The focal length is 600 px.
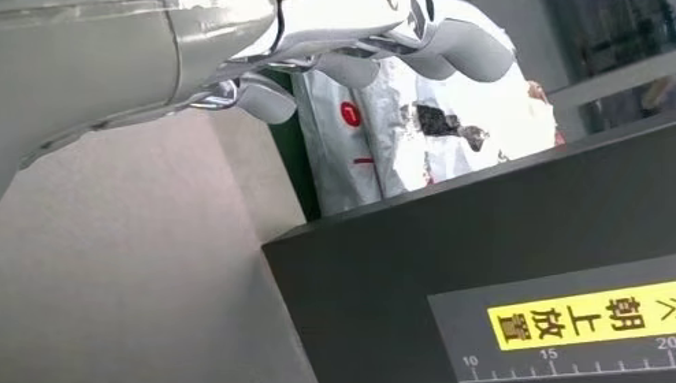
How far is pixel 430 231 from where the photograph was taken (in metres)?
0.27

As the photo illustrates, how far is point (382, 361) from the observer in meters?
0.30

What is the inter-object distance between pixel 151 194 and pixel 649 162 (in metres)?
0.21

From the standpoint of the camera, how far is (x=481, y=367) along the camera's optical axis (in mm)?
271

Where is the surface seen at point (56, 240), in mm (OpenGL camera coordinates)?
(-112, -20, -239)

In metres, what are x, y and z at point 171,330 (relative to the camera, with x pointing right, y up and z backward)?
(-0.076, -0.064, -0.270)

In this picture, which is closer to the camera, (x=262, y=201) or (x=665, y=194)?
(x=665, y=194)

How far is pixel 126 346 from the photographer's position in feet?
0.82

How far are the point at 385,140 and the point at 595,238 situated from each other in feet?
0.57

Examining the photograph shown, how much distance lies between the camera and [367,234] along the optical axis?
0.952 feet

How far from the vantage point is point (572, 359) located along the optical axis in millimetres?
246

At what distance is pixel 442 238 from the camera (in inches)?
10.51

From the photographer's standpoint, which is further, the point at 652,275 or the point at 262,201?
the point at 262,201

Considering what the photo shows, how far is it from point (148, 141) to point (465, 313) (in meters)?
0.17

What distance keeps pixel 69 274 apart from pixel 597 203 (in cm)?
21.1

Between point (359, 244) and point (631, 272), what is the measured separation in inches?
4.93

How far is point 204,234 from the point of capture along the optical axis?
299 millimetres

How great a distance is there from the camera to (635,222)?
0.720 ft

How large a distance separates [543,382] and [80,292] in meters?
0.20

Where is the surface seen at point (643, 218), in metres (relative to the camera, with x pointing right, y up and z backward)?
(0.115, -0.010, -0.217)

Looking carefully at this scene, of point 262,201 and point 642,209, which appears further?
point 262,201
